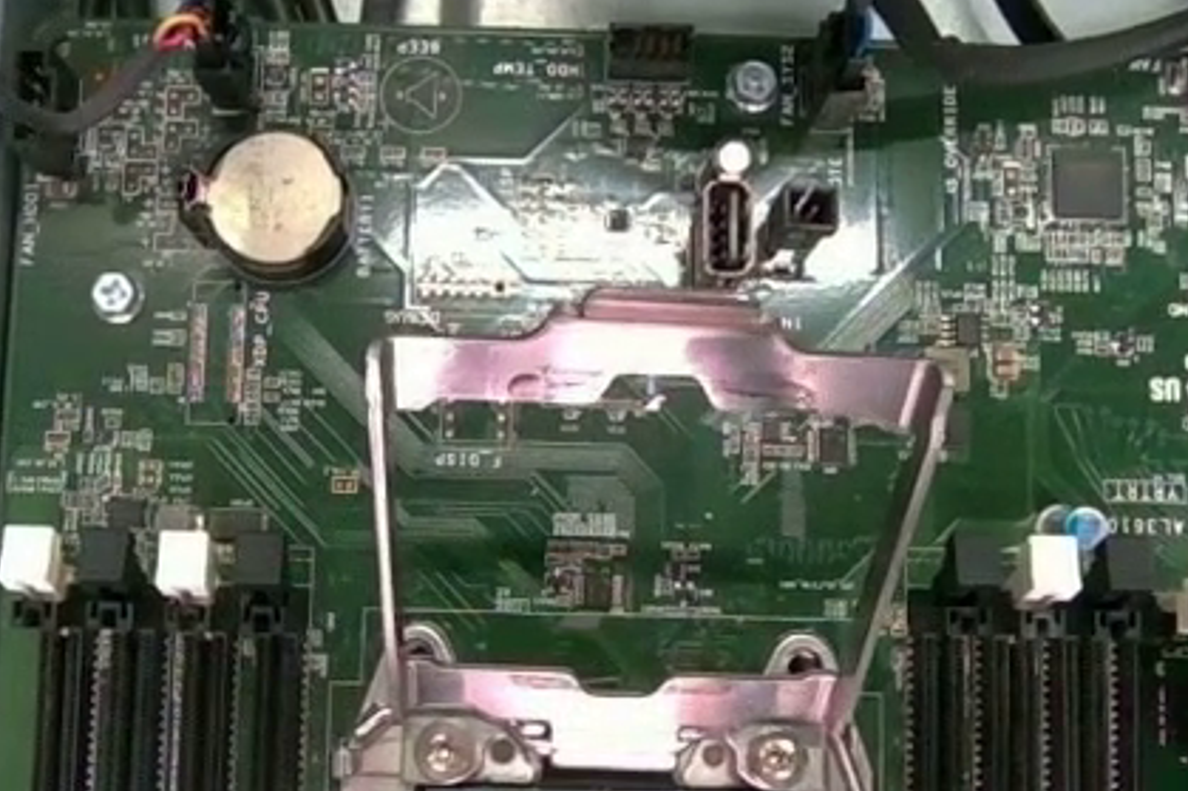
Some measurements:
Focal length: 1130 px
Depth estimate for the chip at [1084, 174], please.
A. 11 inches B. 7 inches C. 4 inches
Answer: B. 7 inches
